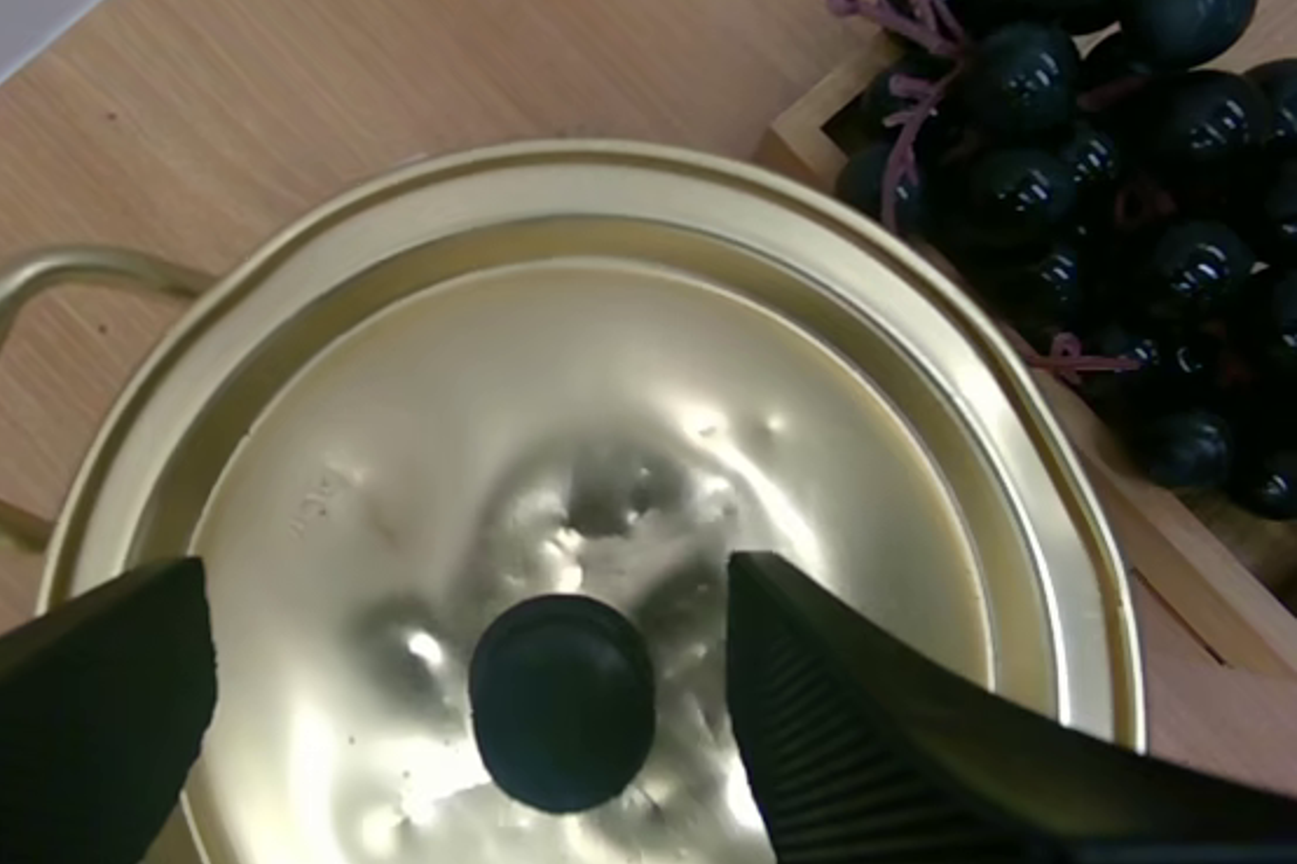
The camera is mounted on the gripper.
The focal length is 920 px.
At a 0.01m opening, is the black knob narrow enough for the gripper fingers? True or false?
Answer: false
If the black knob at pixel (560,666) marks the destination, how far should the lid at pixel (534,371) travel left/right, up/down and forward/back as the camera sees it? Report lengths in m. Positive means left and up and forward.
Answer: (-0.004, -0.037, -0.036)
